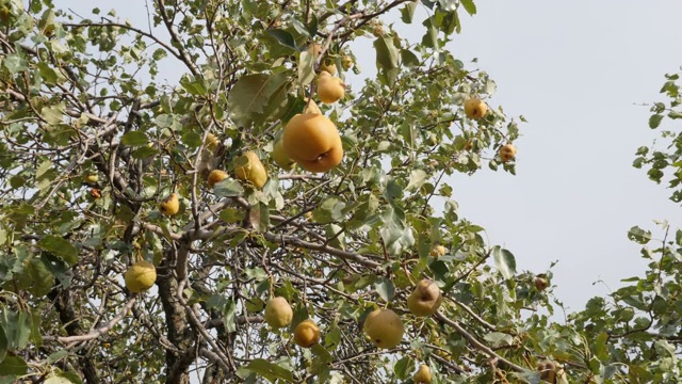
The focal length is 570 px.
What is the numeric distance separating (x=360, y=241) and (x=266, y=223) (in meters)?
1.87

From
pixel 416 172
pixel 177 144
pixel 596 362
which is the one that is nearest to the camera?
pixel 596 362

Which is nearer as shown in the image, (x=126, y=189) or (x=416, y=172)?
(x=416, y=172)

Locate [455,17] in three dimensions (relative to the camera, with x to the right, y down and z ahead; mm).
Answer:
(377, -574, 1861)

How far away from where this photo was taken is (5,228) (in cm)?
201

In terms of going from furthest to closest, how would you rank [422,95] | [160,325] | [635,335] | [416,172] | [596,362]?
[160,325]
[422,95]
[635,335]
[416,172]
[596,362]

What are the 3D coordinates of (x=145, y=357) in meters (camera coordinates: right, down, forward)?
(-1.93, 1.63, 5.57)

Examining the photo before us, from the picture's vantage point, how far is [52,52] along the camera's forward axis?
11.1 feet

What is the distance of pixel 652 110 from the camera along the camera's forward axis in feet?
18.7

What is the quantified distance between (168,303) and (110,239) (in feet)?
6.58

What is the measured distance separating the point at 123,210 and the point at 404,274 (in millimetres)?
1439

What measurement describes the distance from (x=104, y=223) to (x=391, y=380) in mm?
2705

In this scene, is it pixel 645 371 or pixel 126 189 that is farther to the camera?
pixel 126 189

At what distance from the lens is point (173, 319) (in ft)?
16.5

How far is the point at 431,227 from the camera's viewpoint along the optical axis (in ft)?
7.08

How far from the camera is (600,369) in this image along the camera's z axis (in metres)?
1.92

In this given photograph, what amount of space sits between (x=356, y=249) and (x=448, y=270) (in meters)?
2.08

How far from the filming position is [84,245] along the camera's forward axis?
2.67 metres

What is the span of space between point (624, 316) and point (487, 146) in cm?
180

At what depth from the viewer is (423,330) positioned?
3334 mm

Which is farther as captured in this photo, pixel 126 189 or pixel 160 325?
pixel 160 325

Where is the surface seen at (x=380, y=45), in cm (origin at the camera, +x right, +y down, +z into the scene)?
(12, -43, 167)

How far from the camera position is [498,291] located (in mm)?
2297
